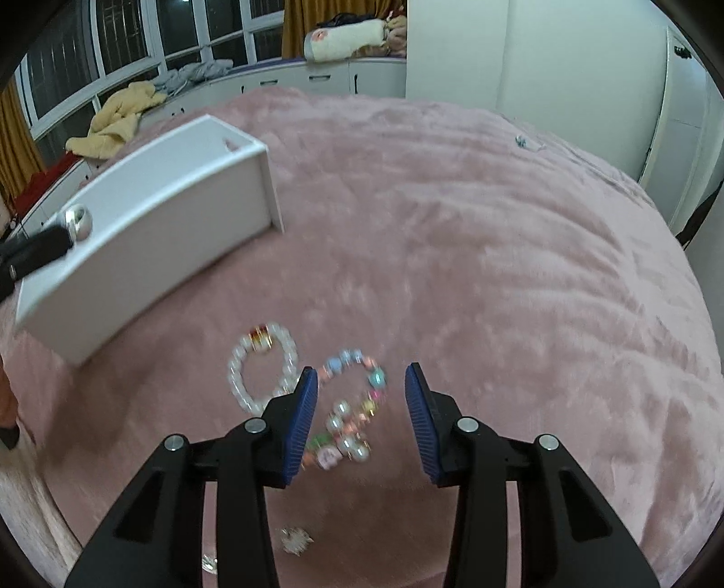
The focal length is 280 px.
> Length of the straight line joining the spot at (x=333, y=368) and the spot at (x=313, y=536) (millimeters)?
122
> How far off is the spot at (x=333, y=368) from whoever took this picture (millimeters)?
193
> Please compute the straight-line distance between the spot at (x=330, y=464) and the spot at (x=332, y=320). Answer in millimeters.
108
